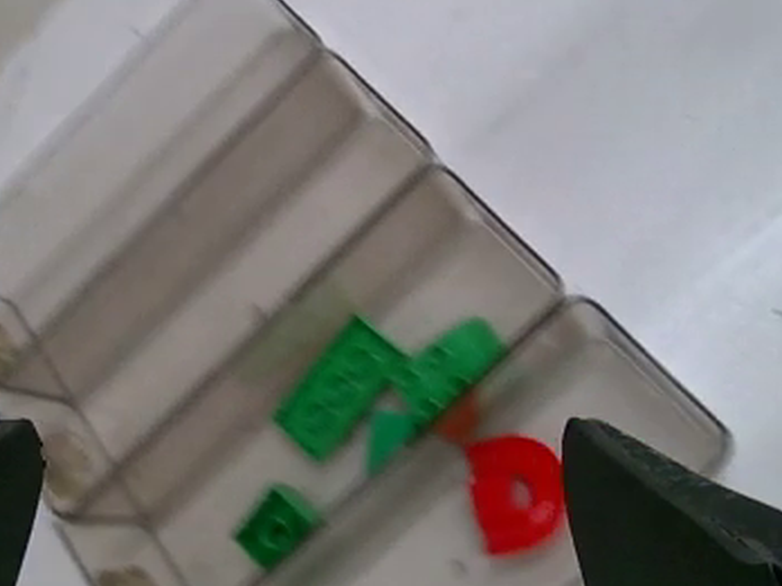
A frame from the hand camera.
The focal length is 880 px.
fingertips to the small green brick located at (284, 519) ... 24.3 centimetres.
